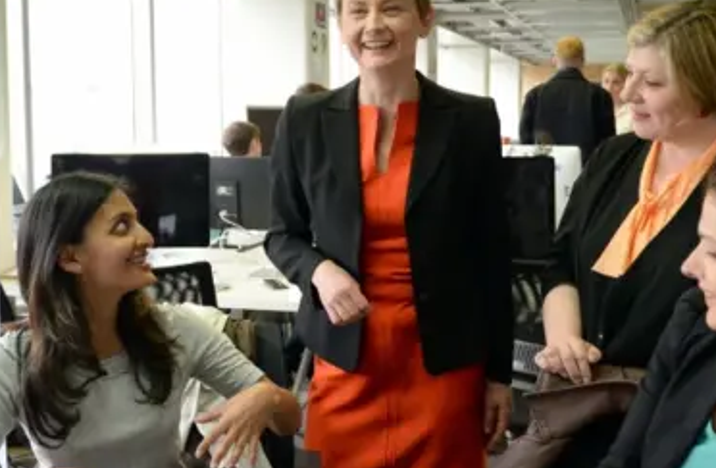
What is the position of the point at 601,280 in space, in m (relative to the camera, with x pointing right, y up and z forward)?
(0.46, -0.09, 2.12)

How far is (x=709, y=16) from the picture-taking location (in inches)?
80.1

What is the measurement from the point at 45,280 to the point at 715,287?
1161mm

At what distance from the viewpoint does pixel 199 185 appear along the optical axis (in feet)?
15.2

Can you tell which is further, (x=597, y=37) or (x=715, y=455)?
(x=597, y=37)

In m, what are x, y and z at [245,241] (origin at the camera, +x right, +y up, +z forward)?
(-0.57, -0.04, 5.76)

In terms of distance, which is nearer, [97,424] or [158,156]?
[97,424]

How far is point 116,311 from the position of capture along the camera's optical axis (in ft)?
6.96

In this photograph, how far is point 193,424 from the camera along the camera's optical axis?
2394mm

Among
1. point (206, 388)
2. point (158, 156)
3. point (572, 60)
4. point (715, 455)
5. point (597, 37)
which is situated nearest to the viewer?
point (715, 455)

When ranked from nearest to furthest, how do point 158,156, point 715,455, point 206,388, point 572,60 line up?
point 715,455
point 206,388
point 158,156
point 572,60

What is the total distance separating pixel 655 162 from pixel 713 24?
281mm

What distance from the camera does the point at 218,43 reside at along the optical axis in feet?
34.6

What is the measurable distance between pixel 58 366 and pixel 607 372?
3.25 ft

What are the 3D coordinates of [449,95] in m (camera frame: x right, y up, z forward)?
(0.19, 0.29, 2.38)

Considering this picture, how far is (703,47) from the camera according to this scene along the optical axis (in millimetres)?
2021

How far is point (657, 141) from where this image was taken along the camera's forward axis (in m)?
2.14

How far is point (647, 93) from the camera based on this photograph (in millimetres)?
2060

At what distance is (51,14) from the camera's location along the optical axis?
24.5 feet

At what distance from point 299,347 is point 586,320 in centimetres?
75

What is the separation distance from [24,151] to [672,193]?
5.59 meters

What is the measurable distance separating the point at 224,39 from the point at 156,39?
1.35m
